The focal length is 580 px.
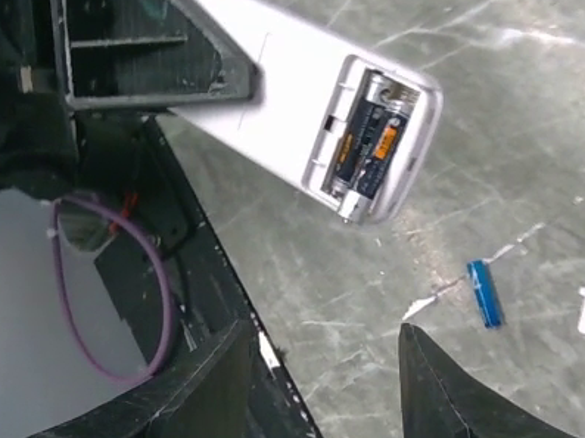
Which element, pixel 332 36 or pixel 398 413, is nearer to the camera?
pixel 332 36

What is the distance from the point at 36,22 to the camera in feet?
0.808

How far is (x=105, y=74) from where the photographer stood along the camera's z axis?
0.817ft

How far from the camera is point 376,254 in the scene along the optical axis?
0.404 meters

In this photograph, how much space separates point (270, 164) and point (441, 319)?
8.24 inches

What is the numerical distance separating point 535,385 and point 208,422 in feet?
0.960

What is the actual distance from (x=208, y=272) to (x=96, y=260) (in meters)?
0.131

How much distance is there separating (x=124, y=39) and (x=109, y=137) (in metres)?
0.261

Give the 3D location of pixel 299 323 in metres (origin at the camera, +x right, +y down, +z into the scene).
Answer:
(0.006, 0.079, 0.433)

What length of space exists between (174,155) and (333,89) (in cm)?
33.5

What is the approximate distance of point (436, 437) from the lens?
0.081 metres

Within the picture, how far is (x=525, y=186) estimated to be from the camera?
13.95 inches

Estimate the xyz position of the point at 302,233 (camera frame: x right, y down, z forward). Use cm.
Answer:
(0.8, 1.1, 43.8)

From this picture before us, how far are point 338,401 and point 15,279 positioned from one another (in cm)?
38.0

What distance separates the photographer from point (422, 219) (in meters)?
0.389

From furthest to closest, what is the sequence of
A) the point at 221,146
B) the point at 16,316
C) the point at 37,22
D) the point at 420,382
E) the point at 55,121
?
the point at 16,316, the point at 221,146, the point at 55,121, the point at 37,22, the point at 420,382

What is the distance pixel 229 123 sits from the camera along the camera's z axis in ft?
0.740

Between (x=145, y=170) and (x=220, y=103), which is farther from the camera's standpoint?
(x=145, y=170)

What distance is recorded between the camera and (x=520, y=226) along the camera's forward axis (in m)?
0.353

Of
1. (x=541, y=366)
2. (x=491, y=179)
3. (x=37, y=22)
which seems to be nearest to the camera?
(x=37, y=22)

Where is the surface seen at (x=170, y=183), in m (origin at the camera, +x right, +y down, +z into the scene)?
(-0.103, -0.029, 0.505)

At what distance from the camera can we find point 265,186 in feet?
1.510

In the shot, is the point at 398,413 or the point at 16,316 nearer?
the point at 398,413
